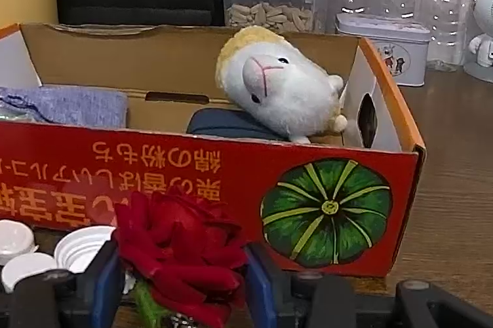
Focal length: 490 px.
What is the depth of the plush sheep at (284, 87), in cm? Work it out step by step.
Actual span ≈ 4.9 cm
Opposite edges: (260, 123), (306, 57)
Apparent span = √((306 - 260)² + (123 - 57)²) = 80 px
Depth = focal length · actual span / apparent span = 490 · 4.9 / 80 = 30.0 cm
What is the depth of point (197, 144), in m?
0.208
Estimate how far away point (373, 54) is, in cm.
32.9
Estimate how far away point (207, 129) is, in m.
0.291
